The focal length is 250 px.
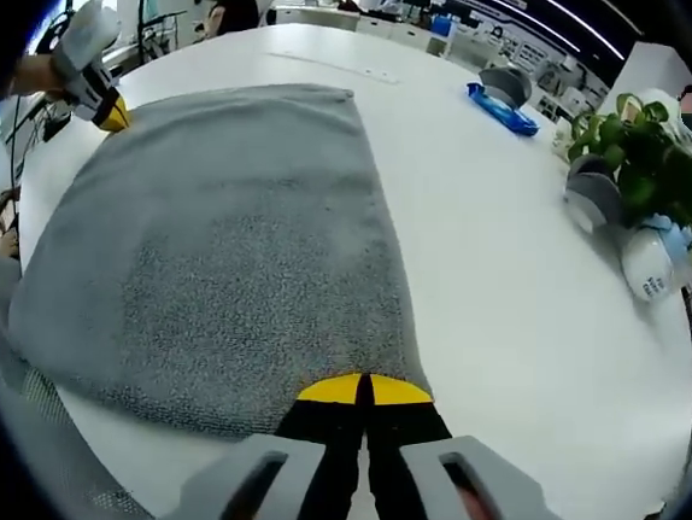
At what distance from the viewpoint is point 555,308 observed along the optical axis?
0.537 ft

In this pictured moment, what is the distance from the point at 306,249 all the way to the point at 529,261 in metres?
0.193

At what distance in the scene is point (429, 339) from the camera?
0.137m

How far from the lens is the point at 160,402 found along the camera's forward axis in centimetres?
8.5

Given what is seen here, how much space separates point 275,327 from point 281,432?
0.058m

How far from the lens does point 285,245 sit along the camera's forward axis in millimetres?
137

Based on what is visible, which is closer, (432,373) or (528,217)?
(432,373)

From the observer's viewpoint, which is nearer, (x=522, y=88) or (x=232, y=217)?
(x=232, y=217)

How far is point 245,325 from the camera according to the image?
4.46 inches

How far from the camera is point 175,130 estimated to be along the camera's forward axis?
0.172 meters

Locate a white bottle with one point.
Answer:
(647, 276)

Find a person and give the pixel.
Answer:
[234,6]

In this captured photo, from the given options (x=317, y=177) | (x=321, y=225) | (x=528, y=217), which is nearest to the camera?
(x=321, y=225)

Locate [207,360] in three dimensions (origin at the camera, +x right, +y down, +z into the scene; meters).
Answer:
(-0.066, 0.047, 0.101)

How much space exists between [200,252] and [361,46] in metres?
0.733

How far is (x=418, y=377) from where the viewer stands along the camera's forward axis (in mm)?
119

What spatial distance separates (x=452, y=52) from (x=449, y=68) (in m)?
1.962

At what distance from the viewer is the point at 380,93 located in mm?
317

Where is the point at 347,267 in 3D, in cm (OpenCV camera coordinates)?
(0.1, 0.4, 13.8)

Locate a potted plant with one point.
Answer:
[651, 180]
